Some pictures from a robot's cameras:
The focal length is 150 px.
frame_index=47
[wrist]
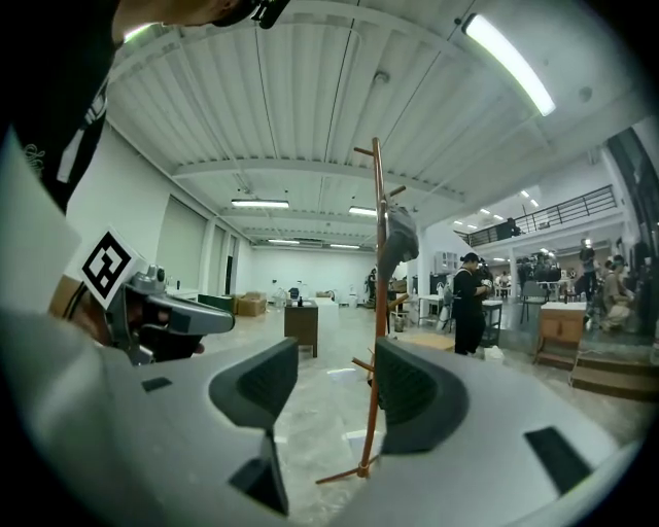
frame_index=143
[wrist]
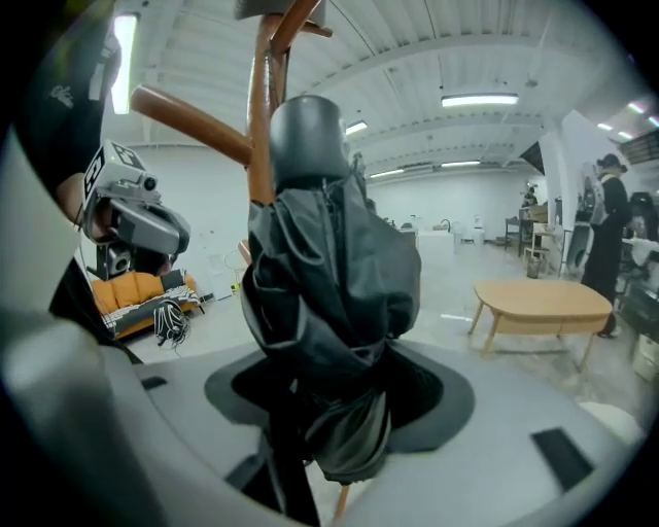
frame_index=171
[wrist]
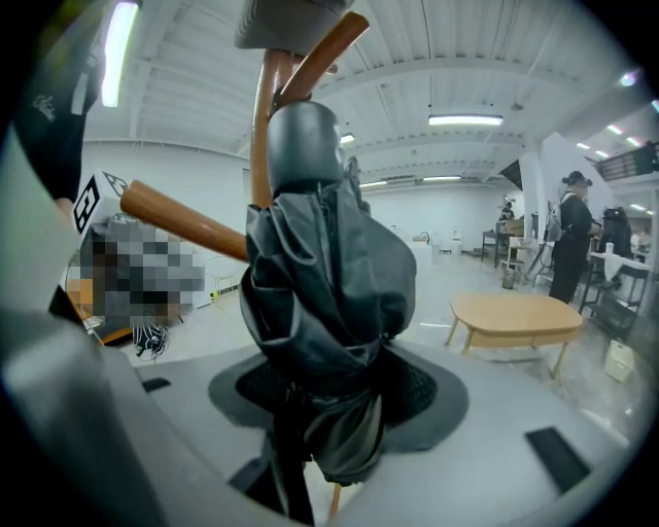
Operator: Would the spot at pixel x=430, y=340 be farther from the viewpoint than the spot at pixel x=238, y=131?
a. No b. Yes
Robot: a.
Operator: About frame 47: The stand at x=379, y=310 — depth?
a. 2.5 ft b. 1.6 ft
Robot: b.
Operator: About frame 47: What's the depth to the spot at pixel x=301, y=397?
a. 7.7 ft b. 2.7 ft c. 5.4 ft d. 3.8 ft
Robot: d.
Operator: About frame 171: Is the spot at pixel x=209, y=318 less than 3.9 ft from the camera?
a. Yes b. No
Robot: b.
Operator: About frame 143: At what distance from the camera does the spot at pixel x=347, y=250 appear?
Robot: 0.2 ft
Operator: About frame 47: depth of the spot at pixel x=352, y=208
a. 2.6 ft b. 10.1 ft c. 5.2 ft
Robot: b.
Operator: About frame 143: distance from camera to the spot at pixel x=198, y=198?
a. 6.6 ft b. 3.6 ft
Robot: a.
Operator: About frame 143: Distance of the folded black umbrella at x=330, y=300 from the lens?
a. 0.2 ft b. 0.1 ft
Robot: a.
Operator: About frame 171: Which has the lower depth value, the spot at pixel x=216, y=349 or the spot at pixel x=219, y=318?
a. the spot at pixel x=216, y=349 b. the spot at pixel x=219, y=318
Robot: a.
